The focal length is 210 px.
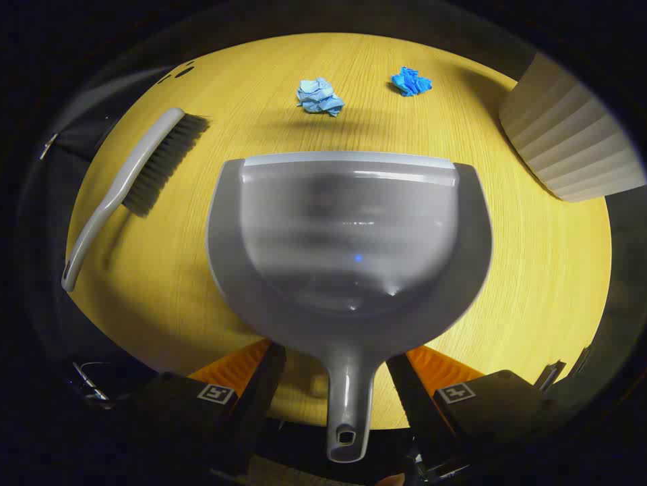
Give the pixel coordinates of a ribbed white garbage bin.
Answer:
(567, 135)

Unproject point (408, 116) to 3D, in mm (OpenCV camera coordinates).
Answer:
(97, -175, 175)

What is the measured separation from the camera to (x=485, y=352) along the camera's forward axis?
14.6cm

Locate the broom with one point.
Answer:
(129,178)

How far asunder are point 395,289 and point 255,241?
0.12 m

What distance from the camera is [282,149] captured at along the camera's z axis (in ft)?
0.60

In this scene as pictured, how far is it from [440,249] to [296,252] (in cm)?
11.8

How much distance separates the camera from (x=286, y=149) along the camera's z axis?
7.19 inches

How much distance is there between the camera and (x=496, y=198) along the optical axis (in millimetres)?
161

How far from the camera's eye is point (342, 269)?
15.4 cm

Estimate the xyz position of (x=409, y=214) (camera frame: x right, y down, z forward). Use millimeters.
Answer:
(69, -27, 153)

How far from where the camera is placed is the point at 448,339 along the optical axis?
156mm

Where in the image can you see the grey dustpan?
[348, 236]

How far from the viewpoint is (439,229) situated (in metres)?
0.15

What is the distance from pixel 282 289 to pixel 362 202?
100mm

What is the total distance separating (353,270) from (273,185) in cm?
10.4

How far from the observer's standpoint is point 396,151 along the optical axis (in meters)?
0.17
